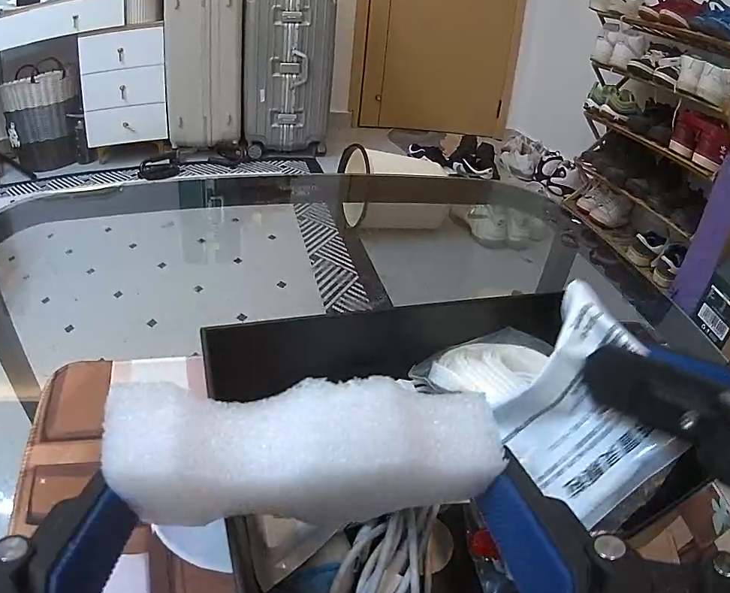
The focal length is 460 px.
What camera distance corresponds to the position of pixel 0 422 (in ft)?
0.611

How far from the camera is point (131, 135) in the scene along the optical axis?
161.2 cm

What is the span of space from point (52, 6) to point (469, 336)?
1.894m

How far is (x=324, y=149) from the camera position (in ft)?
6.163

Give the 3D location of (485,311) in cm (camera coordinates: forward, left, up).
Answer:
(19.5, -5.2, -0.6)

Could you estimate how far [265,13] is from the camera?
1.457m

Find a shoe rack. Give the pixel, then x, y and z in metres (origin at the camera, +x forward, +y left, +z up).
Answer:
[668,119], at (1.286, -1.087, 0.630)

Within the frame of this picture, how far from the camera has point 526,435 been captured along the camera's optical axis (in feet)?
0.470

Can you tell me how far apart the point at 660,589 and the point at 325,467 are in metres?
0.073

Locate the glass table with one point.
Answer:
(164,247)

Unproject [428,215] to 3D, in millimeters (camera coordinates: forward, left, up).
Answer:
(490, -69, 87)

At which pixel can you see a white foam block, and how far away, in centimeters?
(300, 446), 9.1 centimeters

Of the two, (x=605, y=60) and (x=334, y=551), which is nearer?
(x=334, y=551)

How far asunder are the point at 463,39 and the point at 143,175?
1758 millimetres

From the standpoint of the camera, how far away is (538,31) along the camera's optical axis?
2.077m

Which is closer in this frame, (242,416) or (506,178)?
(242,416)

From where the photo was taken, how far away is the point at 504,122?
2.519 metres

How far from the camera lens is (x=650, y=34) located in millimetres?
1233

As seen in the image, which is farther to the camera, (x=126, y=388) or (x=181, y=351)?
(x=181, y=351)

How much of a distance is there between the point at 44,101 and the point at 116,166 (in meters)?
0.440

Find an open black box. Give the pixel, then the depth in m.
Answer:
(353, 341), 0.180 m
